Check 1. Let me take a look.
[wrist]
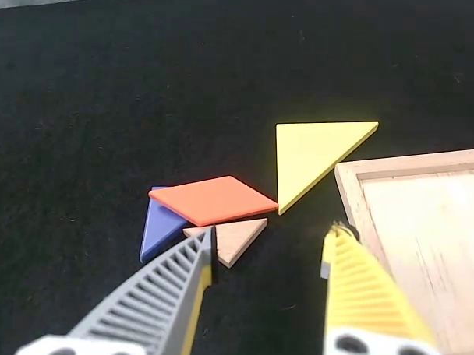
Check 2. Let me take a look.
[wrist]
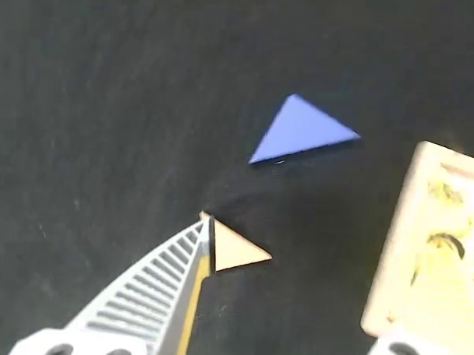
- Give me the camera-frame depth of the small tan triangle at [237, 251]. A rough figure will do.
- Approximately 20 centimeters.
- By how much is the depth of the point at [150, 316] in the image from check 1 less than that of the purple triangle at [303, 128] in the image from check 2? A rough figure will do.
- 13 centimeters.
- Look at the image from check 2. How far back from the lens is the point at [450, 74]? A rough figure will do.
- Approximately 22 centimeters.
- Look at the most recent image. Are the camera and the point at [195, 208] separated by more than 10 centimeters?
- Yes.
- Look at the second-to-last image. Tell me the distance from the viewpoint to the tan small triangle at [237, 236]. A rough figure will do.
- Approximately 20 centimeters.
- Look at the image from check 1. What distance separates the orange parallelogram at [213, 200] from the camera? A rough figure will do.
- Approximately 20 centimeters.
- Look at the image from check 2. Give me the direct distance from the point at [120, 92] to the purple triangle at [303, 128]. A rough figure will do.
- Approximately 11 centimeters.
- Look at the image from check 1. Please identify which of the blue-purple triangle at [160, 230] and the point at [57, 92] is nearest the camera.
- The blue-purple triangle at [160, 230].
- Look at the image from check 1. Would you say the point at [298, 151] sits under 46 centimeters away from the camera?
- Yes.
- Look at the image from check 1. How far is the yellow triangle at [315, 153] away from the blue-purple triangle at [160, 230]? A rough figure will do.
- Approximately 11 centimeters.
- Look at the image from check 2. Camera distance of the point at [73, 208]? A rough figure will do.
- Approximately 20 centimeters.
